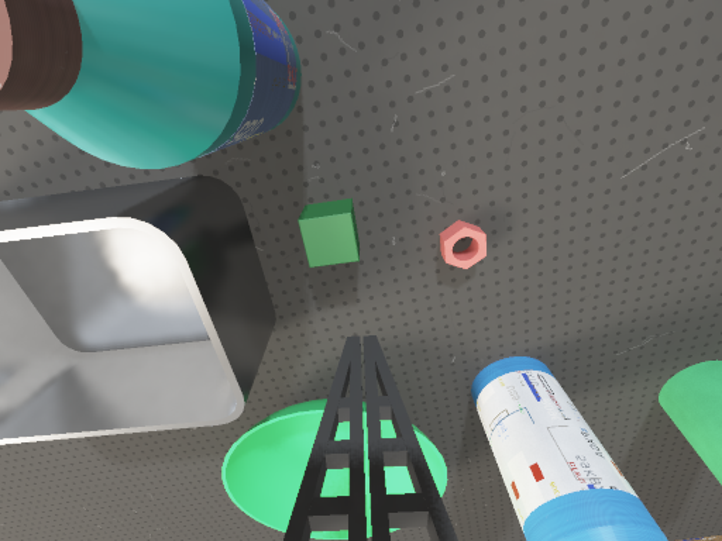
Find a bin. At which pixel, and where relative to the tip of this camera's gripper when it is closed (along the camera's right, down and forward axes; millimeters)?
(129, 310), offset (-170, 5, 126)

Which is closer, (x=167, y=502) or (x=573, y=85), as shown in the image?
(x=573, y=85)

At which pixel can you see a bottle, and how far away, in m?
(148, 73), 0.069 m

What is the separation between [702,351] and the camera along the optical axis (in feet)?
0.865

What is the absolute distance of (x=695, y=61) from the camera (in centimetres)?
17.0

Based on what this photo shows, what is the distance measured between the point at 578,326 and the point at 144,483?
450 mm

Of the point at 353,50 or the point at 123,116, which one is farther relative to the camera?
the point at 353,50

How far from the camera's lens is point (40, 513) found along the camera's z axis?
1.223 feet

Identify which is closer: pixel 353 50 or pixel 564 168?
pixel 353 50

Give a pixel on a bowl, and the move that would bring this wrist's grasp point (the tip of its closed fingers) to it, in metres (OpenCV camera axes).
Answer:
[284,458], offset (-0.075, 0.158, 0.203)

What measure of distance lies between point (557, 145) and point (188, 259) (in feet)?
0.676

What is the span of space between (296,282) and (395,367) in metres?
0.110

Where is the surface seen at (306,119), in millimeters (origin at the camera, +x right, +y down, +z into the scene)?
(-30, -85, 181)

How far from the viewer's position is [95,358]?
9.78 inches

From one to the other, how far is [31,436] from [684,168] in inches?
16.47

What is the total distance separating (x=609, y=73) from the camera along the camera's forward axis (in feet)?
0.565

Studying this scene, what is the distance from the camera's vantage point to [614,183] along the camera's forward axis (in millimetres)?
199

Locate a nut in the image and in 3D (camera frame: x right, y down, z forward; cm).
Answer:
(470,251), at (7.2, -1.3, 21.4)

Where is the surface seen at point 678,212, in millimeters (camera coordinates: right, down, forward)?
(204, -37, 208)

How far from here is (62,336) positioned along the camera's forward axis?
0.248m

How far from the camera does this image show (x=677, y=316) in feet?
0.810

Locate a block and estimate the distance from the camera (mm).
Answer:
[330, 233], 182 mm
